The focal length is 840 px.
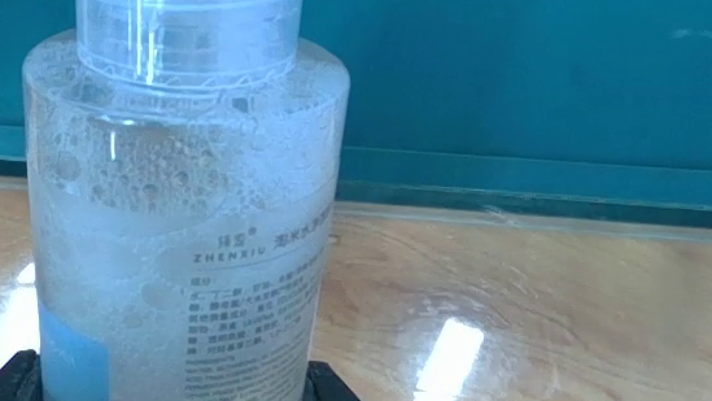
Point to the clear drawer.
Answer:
[572, 322]

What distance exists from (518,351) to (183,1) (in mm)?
280

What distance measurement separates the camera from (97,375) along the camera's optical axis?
0.352ft

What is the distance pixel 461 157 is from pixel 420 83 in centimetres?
1.9

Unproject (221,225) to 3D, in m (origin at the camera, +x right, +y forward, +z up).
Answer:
(-0.016, 0.099, -0.003)

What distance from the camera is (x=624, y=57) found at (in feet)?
0.633

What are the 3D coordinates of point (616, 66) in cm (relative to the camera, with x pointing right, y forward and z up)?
(5.3, 19.3, 2.7)

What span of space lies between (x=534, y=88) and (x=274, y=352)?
0.335ft

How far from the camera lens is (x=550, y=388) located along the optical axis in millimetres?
347

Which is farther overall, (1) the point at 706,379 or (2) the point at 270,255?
(1) the point at 706,379

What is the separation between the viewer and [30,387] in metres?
0.114

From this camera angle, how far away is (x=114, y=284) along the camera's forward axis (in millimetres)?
101

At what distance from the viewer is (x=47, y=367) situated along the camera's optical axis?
11.4 cm

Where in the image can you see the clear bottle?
(182,265)

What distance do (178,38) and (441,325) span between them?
26.7 cm

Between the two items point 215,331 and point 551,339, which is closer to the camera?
point 215,331

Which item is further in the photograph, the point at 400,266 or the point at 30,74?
the point at 400,266

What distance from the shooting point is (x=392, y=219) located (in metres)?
0.348

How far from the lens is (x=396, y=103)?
0.627 feet
